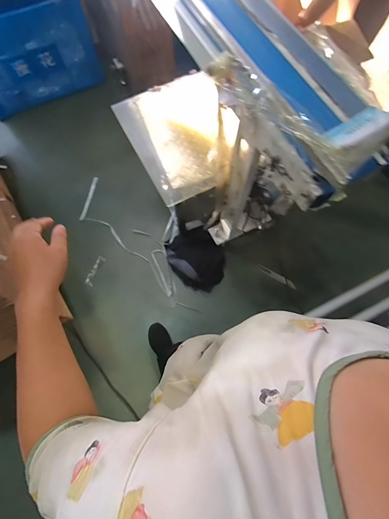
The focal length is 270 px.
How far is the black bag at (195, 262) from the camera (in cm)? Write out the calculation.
Endpoints: (175, 235), (219, 283)
True size ~ 33.9 cm
Apparent size = sqrt((219 - 175)**2 + (283 - 235)**2) = 65 px
Distance = focal length * true size / apparent size = 270 * 33.9 / 65 = 140.8 cm
